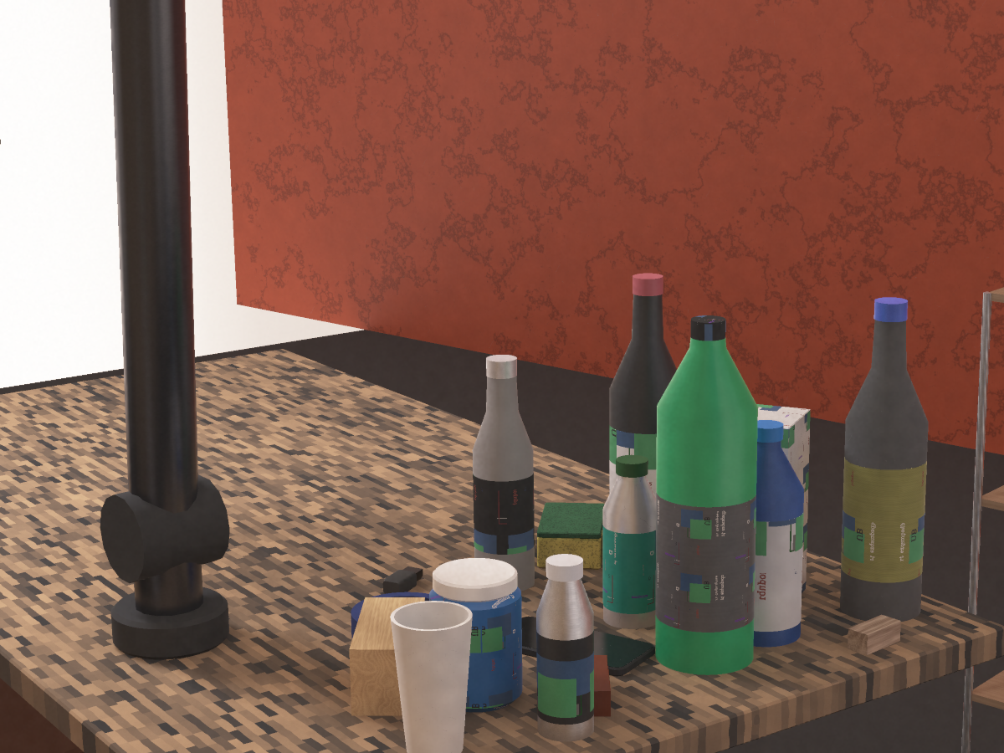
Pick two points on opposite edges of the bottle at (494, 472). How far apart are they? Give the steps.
Physical size ≈ 5.9 cm
Edges: (472, 473), (533, 472)
Apparent size = √((533 - 472)² + (473 - 472)²) = 61 px
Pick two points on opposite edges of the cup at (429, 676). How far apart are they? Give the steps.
Physical size ≈ 5.5 cm
Edges: (397, 676), (467, 676)
Apparent size = 467 - 397 = 70 px
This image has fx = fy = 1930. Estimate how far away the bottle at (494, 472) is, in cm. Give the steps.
Depth = focal length × physical size / apparent size = 1930 × 5.9 / 61 = 186.7 cm
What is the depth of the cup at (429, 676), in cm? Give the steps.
Depth = focal length × physical size / apparent size = 1930 × 5.5 / 70 = 151.6 cm
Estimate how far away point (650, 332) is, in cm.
190.4
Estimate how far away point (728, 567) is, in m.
1.68
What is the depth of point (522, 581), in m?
1.91
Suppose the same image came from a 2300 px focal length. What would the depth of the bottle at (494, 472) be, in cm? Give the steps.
Depth = focal length × physical size / apparent size = 2300 × 5.9 / 61 = 222.5 cm
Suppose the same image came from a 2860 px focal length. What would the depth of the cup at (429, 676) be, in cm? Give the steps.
Depth = focal length × physical size / apparent size = 2860 × 5.5 / 70 = 224.7 cm
